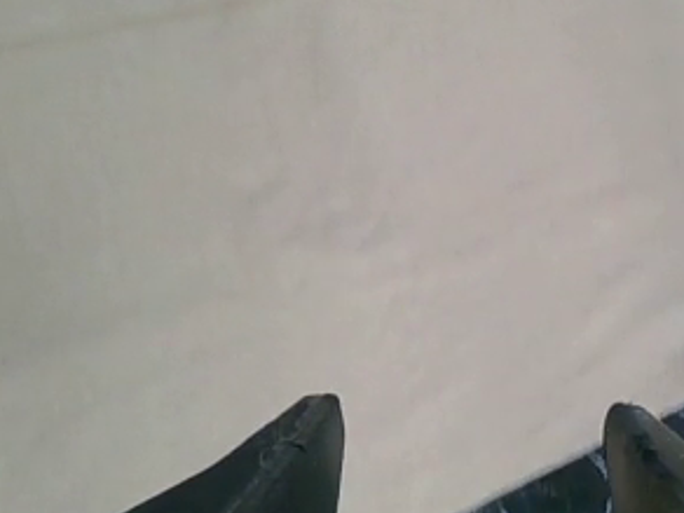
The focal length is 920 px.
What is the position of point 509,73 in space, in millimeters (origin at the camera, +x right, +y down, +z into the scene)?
(72, -78, 389)

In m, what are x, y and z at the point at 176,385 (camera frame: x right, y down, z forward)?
(-0.058, 0.046, 0.336)

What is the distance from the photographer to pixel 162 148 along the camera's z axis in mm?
332

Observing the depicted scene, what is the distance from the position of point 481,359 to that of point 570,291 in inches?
2.16

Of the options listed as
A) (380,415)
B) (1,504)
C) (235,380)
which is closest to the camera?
(1,504)

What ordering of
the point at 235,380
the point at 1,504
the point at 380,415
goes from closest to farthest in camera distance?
the point at 1,504
the point at 235,380
the point at 380,415

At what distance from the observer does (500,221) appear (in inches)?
15.30

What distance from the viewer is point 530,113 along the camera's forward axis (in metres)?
0.39

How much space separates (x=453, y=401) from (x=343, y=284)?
0.07 metres

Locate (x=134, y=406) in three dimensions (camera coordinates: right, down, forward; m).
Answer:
(-0.071, 0.053, 0.331)

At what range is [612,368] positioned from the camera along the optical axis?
0.42 metres

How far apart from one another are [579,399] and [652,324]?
5.5 centimetres

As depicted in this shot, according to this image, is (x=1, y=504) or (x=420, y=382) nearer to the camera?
(x=1, y=504)

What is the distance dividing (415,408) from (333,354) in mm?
44

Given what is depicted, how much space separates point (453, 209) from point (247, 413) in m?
0.12

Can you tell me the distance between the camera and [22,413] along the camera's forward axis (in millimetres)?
317

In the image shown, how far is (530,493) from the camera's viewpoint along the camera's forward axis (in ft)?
1.32

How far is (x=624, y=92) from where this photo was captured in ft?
1.36

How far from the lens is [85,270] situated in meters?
0.32

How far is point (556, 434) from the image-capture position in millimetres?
405

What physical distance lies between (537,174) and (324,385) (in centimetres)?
13.2

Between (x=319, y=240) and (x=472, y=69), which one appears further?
(x=472, y=69)

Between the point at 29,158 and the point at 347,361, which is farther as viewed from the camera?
the point at 347,361
